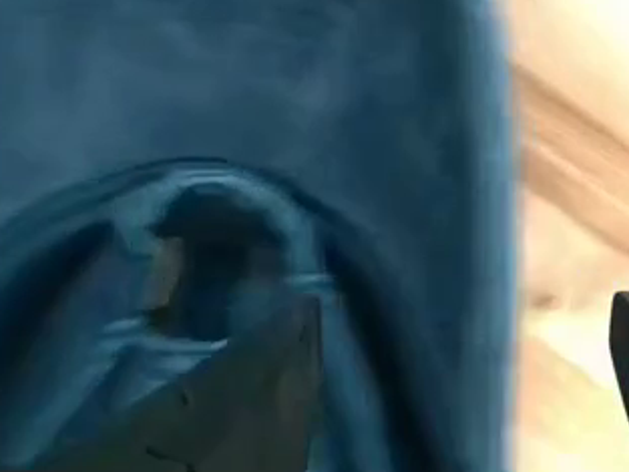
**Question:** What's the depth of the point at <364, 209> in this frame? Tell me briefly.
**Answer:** The camera is 178 mm from the point at <364, 209>.

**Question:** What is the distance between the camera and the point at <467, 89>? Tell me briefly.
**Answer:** Maybe 163 mm.

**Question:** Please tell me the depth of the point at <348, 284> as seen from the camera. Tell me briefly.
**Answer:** Roughly 183 mm.

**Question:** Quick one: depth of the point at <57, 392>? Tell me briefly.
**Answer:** It's roughly 200 mm from the lens.

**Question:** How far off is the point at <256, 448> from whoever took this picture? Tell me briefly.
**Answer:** 76 mm from the camera.

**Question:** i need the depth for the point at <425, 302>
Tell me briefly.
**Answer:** Approximately 182 mm.

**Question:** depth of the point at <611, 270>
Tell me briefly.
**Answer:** It's roughly 169 mm from the lens.

